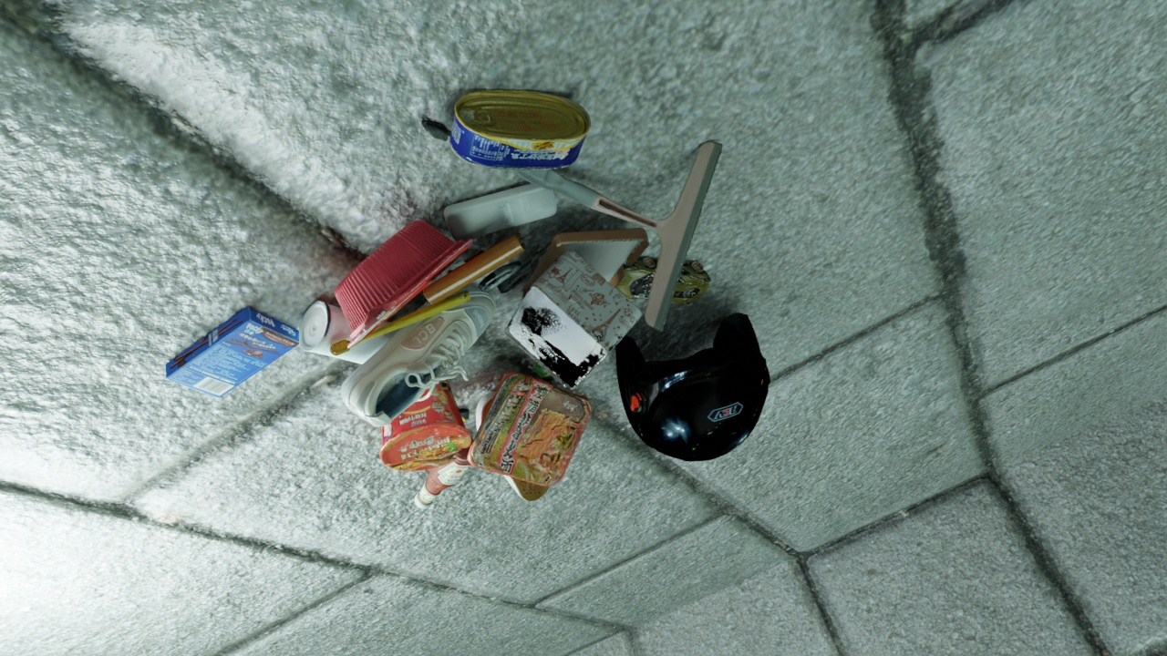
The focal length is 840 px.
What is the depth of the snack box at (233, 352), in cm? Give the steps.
Edge pixels: (166, 377), (298, 329)
Real size ≈ 18.3 cm
Size in the image = √((298 - 166)² + (377 - 329)²) = 140 px
Depth = focal length × real size / size in the image = 840 × 18.3 / 140 = 109.8 cm
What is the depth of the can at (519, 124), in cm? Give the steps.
Edge pixels: (451, 129), (589, 129)
Real size ≈ 14.8 cm
Size in the image = 589 - 451 = 138 px
Depth = focal length × real size / size in the image = 840 × 14.8 / 138 = 90.1 cm
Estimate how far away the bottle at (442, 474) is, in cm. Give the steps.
Edge pixels: (414, 500), (467, 454)
Real size ≈ 12.8 cm
Size in the image = √((467 - 414)² + (500 - 454)²) = 70 px
Depth = focal length × real size / size in the image = 840 × 12.8 / 70 = 153.6 cm
